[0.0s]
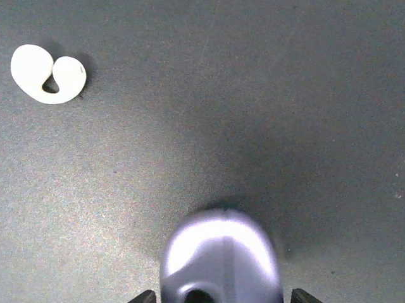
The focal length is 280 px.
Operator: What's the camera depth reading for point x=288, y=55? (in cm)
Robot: Around 12.2 cm.
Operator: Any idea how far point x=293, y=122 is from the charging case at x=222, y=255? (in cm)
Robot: Best guess: 6.7 cm.
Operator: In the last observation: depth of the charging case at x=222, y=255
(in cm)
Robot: It's roughly 10.2 cm from the lens.
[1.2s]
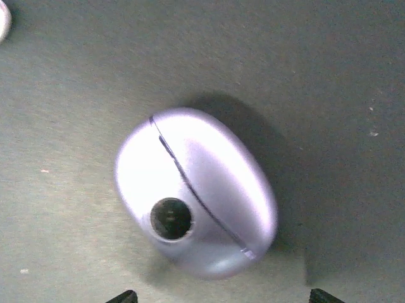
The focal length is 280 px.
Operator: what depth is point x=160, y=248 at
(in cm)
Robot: Somewhere near 9.5 cm.
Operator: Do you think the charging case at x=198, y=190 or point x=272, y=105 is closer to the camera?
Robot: The charging case at x=198, y=190 is closest.
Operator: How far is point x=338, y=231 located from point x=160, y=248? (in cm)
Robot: It's about 7.4 cm.
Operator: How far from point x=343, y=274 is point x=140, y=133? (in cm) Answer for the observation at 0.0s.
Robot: The distance is about 11.7 cm.
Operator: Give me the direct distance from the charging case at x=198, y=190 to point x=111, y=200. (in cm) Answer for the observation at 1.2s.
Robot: Looks like 4.9 cm.
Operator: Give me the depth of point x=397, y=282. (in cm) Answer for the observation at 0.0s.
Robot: The camera is 12.5 cm from point x=397, y=282.
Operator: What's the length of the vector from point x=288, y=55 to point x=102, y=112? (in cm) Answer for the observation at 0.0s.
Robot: My estimate is 8.8 cm.
